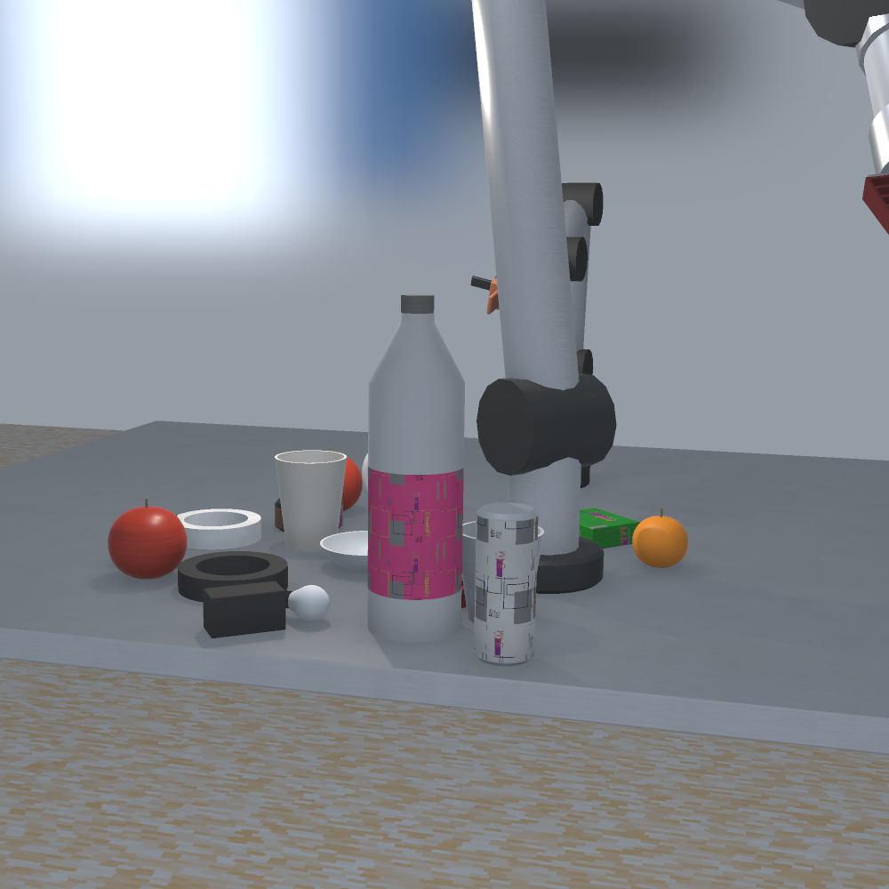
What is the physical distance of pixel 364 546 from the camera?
1379 mm

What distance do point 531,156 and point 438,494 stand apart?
1.273 feet

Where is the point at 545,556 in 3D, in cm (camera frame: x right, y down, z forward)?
(10.5, 11.7, 126.0)

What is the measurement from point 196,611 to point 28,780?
4.552 feet

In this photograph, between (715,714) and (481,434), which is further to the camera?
(481,434)

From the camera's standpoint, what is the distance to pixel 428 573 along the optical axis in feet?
3.560

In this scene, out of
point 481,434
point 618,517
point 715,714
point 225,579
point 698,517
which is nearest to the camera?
point 715,714

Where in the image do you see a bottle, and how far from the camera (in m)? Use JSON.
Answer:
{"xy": [415, 483], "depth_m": 1.069}

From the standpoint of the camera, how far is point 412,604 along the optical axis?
1.088 metres

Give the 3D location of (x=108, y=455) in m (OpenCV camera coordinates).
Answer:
(-0.548, 0.018, 1.971)

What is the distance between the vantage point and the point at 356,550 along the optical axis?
54.03 inches

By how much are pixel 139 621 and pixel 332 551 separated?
236mm

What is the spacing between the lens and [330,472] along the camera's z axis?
137.8cm

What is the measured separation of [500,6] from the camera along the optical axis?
1235 millimetres

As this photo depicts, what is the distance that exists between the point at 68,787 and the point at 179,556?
1263mm

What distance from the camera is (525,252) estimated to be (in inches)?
48.77

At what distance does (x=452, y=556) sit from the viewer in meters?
1.097
